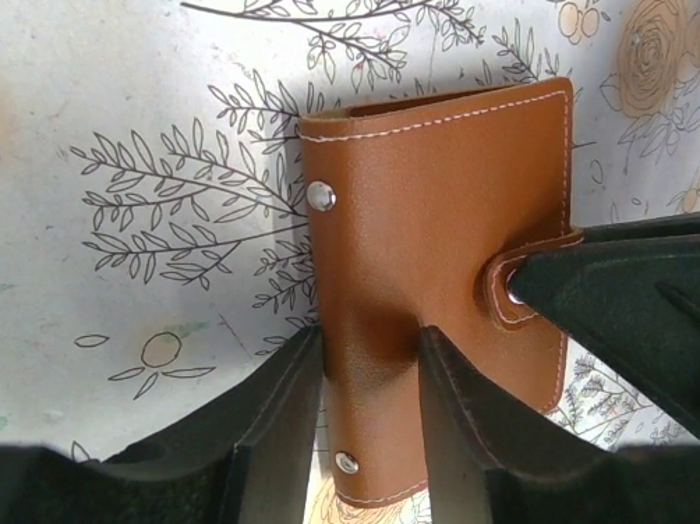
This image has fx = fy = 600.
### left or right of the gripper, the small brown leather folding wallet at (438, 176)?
Right.

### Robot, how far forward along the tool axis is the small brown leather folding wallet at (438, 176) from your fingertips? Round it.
0.02 meters.

